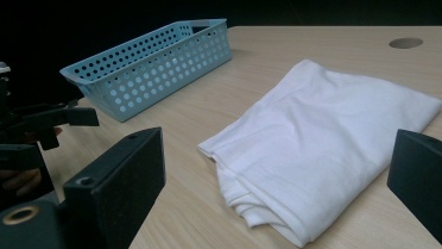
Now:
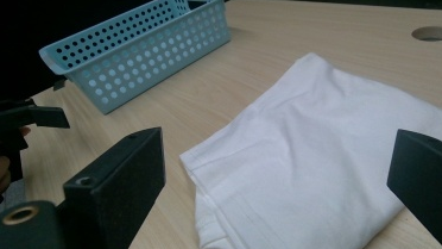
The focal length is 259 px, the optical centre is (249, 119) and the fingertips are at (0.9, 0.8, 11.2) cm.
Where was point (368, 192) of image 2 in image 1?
[363, 150]
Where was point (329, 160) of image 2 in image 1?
[329, 131]
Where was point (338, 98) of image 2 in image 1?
[332, 89]
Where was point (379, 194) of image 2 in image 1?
[372, 151]
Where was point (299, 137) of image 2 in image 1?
[302, 118]
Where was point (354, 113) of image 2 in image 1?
[347, 99]
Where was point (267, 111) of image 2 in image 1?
[273, 103]
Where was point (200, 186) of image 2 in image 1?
[220, 163]
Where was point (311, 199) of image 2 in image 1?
[318, 158]
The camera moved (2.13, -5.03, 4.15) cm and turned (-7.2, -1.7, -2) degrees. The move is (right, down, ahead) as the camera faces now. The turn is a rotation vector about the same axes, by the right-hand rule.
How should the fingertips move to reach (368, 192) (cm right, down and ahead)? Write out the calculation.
In image 1: (363, 150)
Lens distortion: small
Without the rotation = (363, 150) rotated by (7.2, 1.7, 2) degrees = (371, 122)
Shift in y = 122 - 192 = -70 px
Pixels from centre = 122 - 119 = 3 px
Depth = (focal length · move down - pixels from centre · move ahead) / shift = (259 · (-5.03) - 3 · 4.15) / (-70) = (-1302.77 - 12.45) / (-70) = -1315.22 / (-70) = 18.8 cm
Right of the camera = (x - centre x) · depth / focal length = (368 - 249) · 18.8 / 259 = 8.6 cm
Down from the camera = (y - centre y) · depth / focal length = (192 - 119) · 18.8 / 259 = 5.3 cm
From the fingertips = (right, down, depth) - fingertips = (8.6, 5.3, 18.8) - (0.9, 0.8, 11.2) = (7.7, 4.5, 7.6) cm
Between the fingers? no
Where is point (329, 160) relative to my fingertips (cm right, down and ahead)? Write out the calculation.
In image 1: (329, 131)
Lens distortion: small
Without the rotation = (329, 131) rotated by (7.2, 1.7, 2) degrees = (338, 101)
Shift in y = 101 - 160 = -59 px
Pixels from centre = 101 - 119 = -18 px
Depth = (focal length · move down - pixels from centre · move ahead) / shift = (259 · (-5.03) - (-18) · 4.15) / (-59) = (-1302.77 - (-74.7)) / (-59) = -1228.07 / (-59) = 20.8 cm
Right of the camera = (x - centre x) · depth / focal length = (329 - 249) · 20.8 / 259 = 6.4 cm
Down from the camera = (y - centre y) · depth / focal length = (160 - 119) · 20.8 / 259 = 3.3 cm
From the fingertips = (right, down, depth) - fingertips = (6.4, 3.3, 20.8) - (0.9, 0.8, 11.2) = (5.5, 2.5, 9.6) cm
Between the fingers? no
